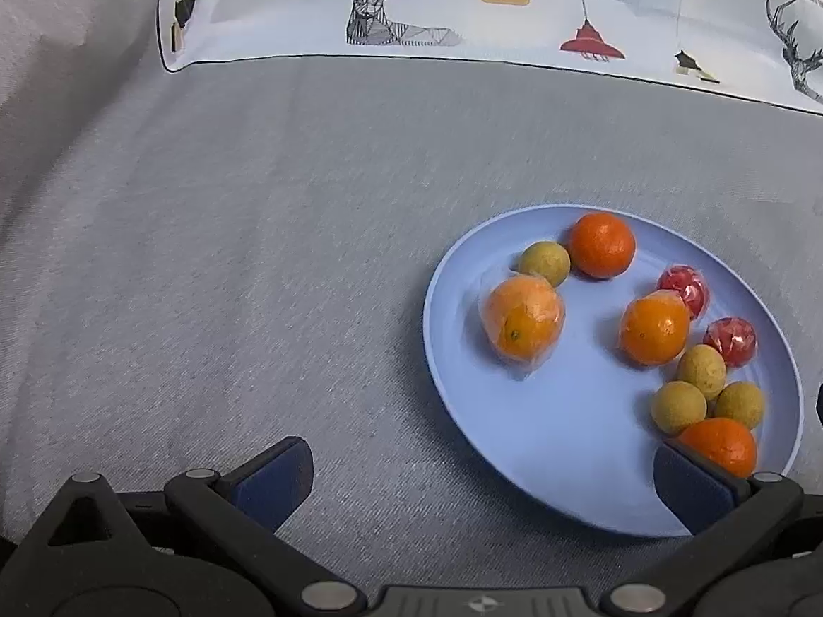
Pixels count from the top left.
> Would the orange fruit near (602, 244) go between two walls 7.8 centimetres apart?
yep
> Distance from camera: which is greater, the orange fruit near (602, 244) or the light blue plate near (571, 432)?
orange fruit
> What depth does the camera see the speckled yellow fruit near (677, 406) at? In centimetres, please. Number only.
23.2
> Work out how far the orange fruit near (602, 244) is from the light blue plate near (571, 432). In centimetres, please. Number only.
11.2
